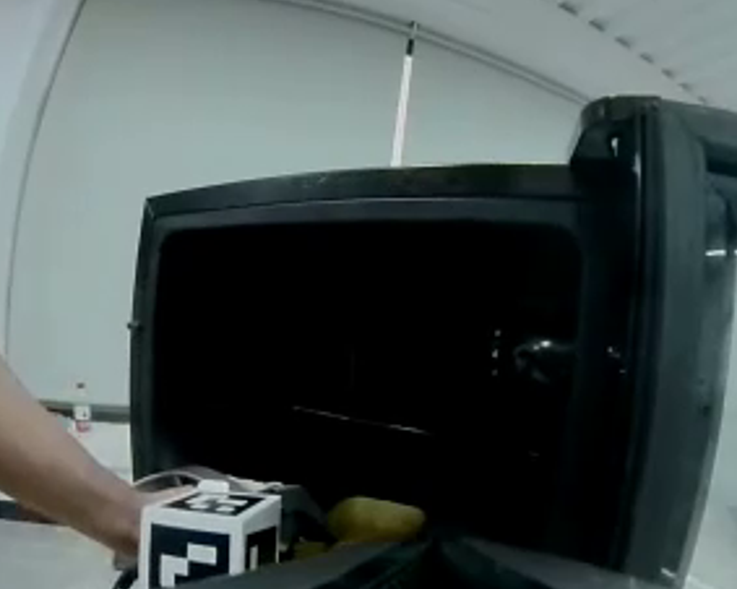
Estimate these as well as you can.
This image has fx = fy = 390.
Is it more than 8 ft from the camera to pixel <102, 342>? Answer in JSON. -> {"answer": false}
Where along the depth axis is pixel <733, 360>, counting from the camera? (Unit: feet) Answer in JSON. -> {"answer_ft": 0.4}
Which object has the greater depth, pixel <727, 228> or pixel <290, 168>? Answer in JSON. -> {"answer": "pixel <290, 168>"}
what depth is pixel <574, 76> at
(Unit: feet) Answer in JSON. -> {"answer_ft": 7.5}
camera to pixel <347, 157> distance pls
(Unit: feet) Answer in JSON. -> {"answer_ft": 6.6}
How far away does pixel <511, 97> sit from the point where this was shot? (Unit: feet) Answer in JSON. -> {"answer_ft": 7.5}
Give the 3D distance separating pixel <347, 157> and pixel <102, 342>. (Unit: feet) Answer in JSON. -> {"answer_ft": 4.8}
